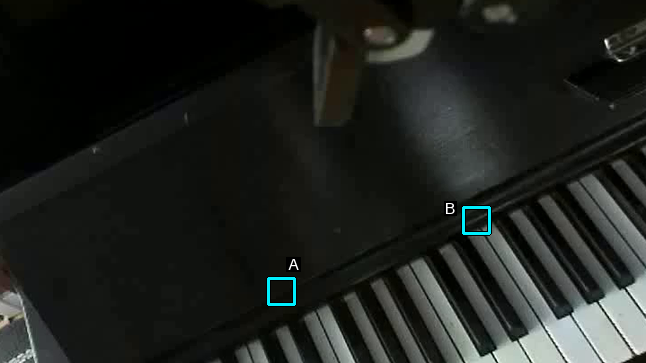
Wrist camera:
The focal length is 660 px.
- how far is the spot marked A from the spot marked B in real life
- 18.3 cm.
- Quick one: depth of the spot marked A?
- 56.0 cm.
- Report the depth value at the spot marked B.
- 59.5 cm.
